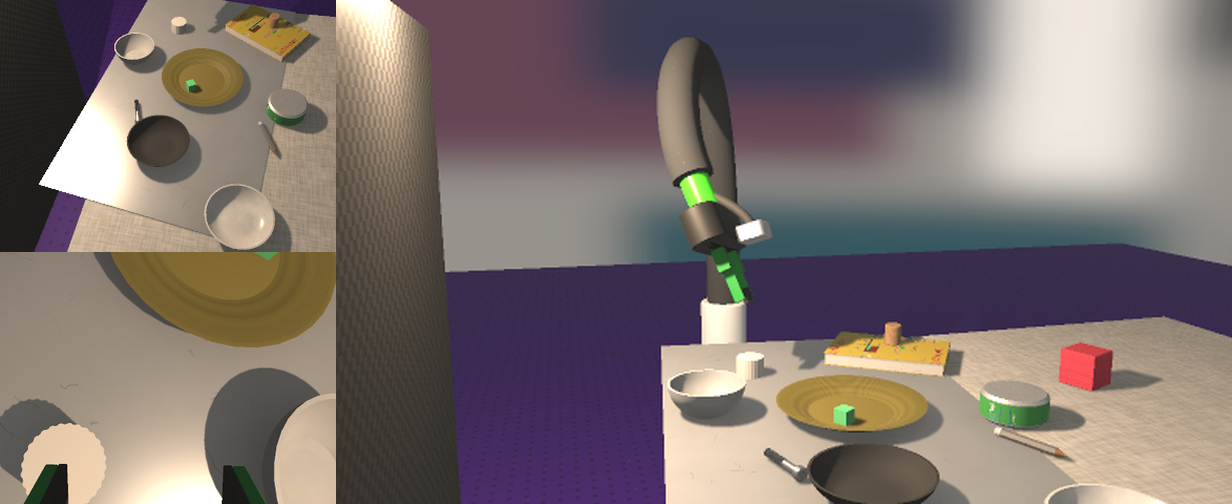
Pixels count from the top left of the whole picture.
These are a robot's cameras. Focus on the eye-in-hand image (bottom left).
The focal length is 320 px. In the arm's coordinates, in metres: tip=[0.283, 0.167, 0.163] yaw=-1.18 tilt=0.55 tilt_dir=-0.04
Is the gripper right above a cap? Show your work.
Cap: pixel (70, 452)
Going straight down, the gripper lands at: (101, 470)
Offset right in the picture ~ -0.015 m
Offset up in the picture ~ 0.007 m
Picture right, in the arm's axes = (cos(yaw), sin(yaw)) = (cos(-1.18), sin(-1.18)) = (0.381, -0.925)
Picture up, in the arm's axes = (-sin(yaw), cos(yaw)) = (0.925, 0.381)
Move = offset right * picture right + offset up * picture up = -0.015 * (0.381, -0.925) + 0.007 * (0.925, 0.381) = (0.001, 0.017) m
Target = tip + move = (0.283, 0.167) + (0.001, 0.017) = (0.284, 0.184) m
Distance to move = sqrt(0.001**2 + 0.017**2) = 0.017 m
Lined up (within 0.02 m)? 0.017 < 0.02, so yes
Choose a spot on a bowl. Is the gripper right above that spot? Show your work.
Bowl: pixel (325, 460)
Going straight down, the gripper lands at: (101, 470)
Offset right in the picture ~ 0.154 m
Offset up in the picture ~ 0.003 m
Picture right, in the arm's axes = (cos(yaw), sin(yaw)) = (cos(-1.18), sin(-1.18)) = (0.381, -0.925)
Picture up, in the arm's axes = (-sin(yaw), cos(yaw)) = (0.925, 0.381)
Move = offset right * picture right + offset up * picture up = 0.154 * (0.381, -0.925) + 0.003 * (0.925, 0.381) = (0.061, -0.141) m
Target = tip + move = (0.283, 0.167) + (0.061, -0.141) = (0.344, 0.026) m
Distance to move = sqrt(0.061**2 + (-0.141)**2) = 0.154 m
Lined up (within 0.02 m)? 0.154 >= 0.02, so no
